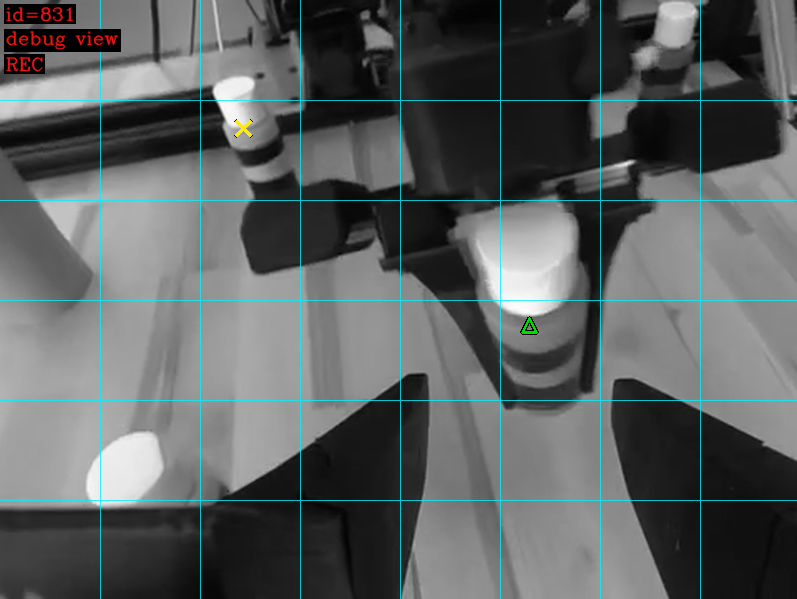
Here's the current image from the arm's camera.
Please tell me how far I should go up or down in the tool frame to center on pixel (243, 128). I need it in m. up 0.044
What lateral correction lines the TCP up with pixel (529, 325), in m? right 0.006
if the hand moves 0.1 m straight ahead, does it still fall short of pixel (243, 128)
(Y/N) Y
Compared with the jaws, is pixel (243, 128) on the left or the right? left
